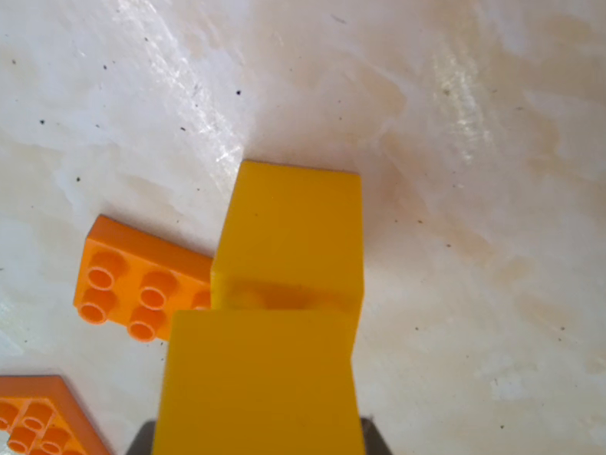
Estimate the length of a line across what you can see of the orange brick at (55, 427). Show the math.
Real span ≈ 3.1 cm
Edge pixels: (18, 453), (82, 410)
Span in pixels = √((82 - 18)² + (453 - 410)²) = 77 px
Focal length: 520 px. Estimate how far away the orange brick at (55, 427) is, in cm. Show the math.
Distance = focal length · real span / span in pixels = 520 · 3.1 / 77 = 20.9 cm
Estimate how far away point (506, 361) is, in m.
0.166
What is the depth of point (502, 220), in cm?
13.8
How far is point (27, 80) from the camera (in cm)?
13.6
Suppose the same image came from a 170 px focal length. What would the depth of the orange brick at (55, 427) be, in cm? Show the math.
Distance = focal length · real span / span in pixels = 170 · 3.1 / 77 = 6.8 cm
